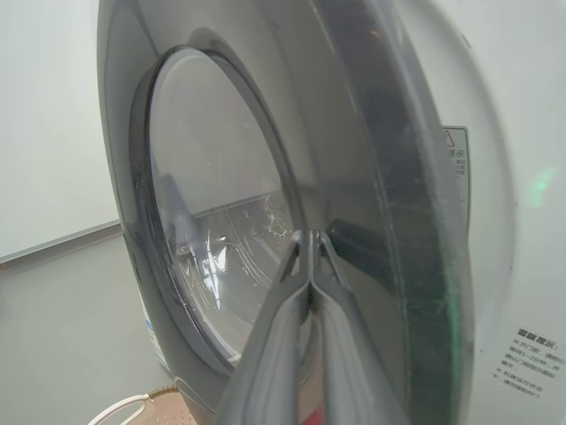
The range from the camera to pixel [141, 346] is 65.6 cm.
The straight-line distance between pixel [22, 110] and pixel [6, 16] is 20.2 cm.
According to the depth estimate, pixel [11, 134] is 71.7 cm from the camera.
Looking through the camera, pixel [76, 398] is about 53.2 cm away.
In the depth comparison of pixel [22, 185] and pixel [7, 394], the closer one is pixel [7, 394].
